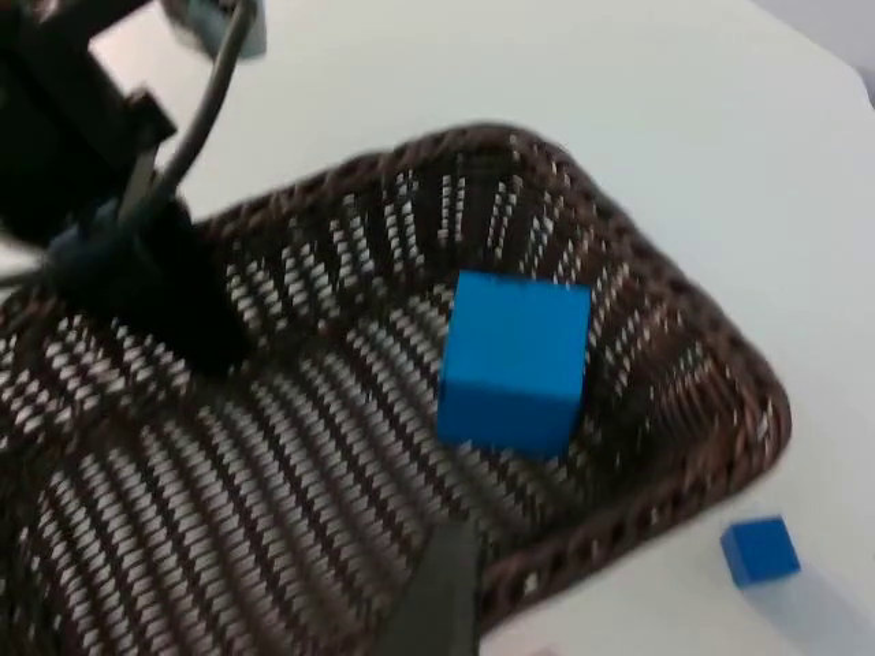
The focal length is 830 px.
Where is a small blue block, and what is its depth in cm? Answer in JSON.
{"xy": [759, 551], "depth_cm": 43.4}
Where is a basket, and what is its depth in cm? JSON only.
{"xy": [315, 451], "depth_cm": 43.5}
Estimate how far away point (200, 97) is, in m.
0.645
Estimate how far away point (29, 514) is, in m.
0.425
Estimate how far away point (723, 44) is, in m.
0.652
